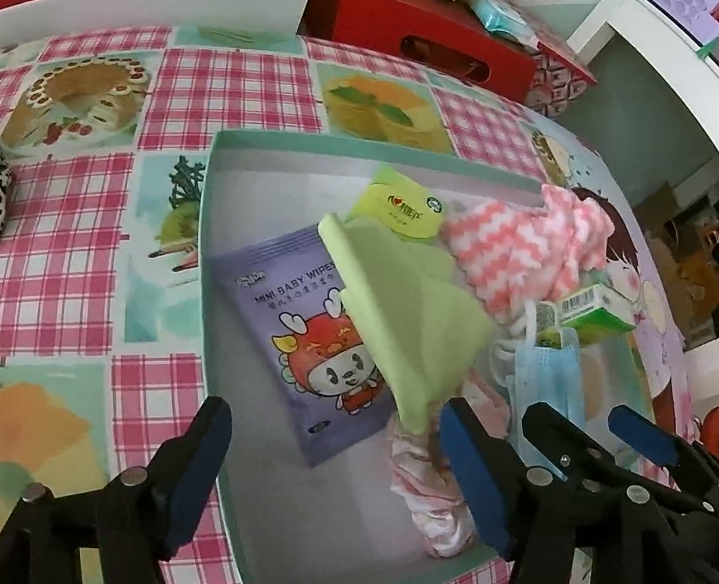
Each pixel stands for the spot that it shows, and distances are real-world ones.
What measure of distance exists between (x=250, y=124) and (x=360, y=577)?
267 mm

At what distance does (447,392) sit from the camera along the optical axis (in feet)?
0.461

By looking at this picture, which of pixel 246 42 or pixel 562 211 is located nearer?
pixel 562 211

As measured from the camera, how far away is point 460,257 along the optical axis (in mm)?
225

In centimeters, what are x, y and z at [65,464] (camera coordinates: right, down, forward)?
(-12.3, 7.2, 10.6)

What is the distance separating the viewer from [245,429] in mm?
143

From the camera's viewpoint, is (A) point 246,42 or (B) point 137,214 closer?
(B) point 137,214

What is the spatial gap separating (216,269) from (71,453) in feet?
0.352

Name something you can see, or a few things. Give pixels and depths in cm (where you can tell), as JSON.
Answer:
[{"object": "green cloth", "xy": [407, 316], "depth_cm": 15.0}, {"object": "purple baby wipes pack", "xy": [299, 328], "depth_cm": 15.4}, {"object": "teal-rimmed tray", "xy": [209, 316]}]

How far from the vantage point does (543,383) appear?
18.3 centimetres

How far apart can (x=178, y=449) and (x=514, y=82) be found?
60.4cm

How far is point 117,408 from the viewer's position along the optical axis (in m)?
0.127

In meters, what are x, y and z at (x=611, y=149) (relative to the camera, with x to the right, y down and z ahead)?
(0.883, -0.500, 0.995)

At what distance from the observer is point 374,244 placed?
0.568 ft

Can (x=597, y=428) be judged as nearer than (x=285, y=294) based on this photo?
No

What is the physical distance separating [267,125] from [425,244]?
0.430 feet

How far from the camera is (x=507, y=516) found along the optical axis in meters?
0.066

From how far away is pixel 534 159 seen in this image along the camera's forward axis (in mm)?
347
